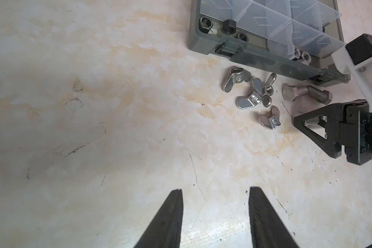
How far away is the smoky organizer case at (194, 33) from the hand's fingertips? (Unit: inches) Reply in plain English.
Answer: Close to 6.9 inches.
